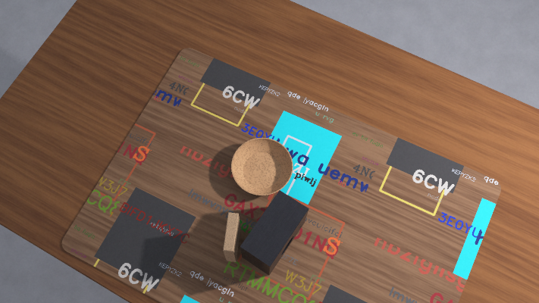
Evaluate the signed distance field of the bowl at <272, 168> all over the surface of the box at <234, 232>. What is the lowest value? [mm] 49
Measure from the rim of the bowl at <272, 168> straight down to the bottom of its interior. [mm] 19
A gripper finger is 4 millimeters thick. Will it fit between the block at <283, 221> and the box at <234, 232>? Yes
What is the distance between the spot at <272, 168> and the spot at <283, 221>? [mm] 128
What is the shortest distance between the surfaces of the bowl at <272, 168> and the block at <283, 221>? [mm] 14
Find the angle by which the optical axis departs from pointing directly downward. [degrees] 22
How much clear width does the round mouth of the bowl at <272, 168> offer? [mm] 92
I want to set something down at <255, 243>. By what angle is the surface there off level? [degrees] 0
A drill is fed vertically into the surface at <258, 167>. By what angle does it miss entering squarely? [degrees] 0
